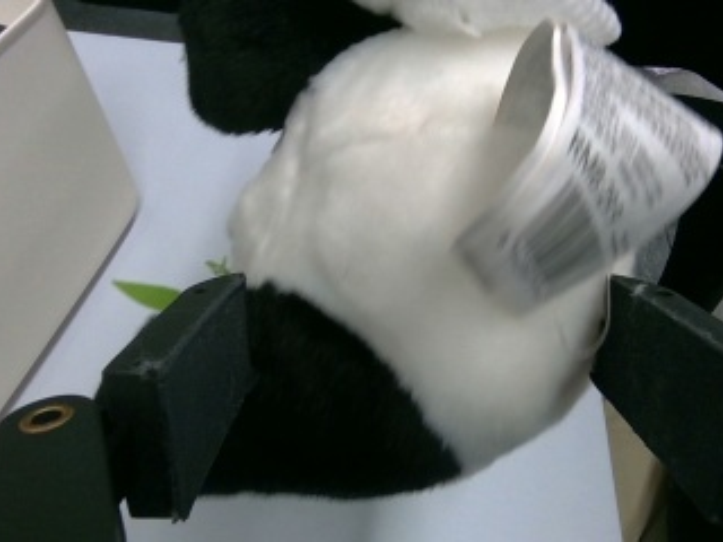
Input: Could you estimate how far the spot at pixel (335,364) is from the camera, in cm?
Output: It's about 11.5 centimetres away.
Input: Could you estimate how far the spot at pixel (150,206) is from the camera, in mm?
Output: Somewhere near 348 millimetres.
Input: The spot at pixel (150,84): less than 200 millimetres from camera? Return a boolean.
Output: false
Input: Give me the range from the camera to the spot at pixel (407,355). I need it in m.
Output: About 0.109 metres from the camera.
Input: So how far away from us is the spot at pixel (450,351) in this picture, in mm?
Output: 106 millimetres, roughly.
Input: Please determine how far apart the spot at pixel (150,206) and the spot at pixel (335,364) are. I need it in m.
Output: 0.281 metres
